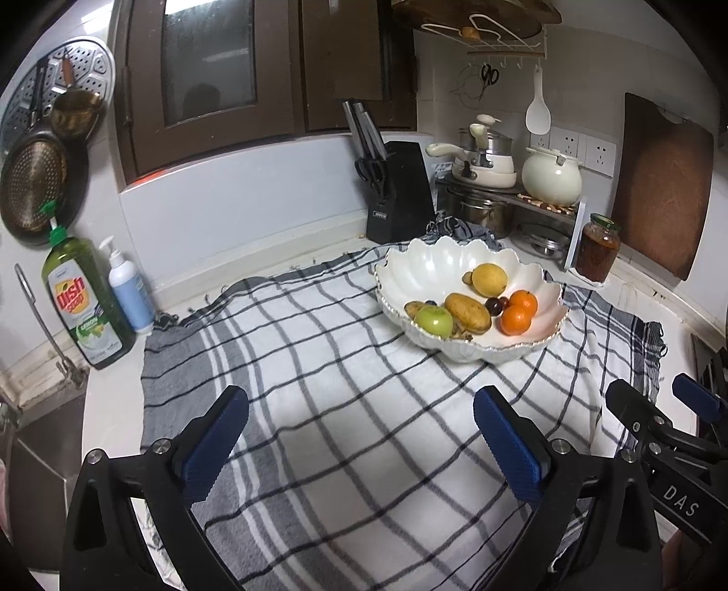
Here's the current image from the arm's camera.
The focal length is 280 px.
### Between the pot rack at (540, 205) and the yellow round fruit at (488, 280), which is at greater depth?
pot rack

### In this picture, how far from the camera is the jar at (597, 248) in inches?
17.3

### What's the length of the vector from the yellow round fruit at (488, 280) to the white scalloped bowl at (538, 279) in inches?
3.6

### What's the z-distance of the brown mango at (467, 312) from the camera in inches?
14.0

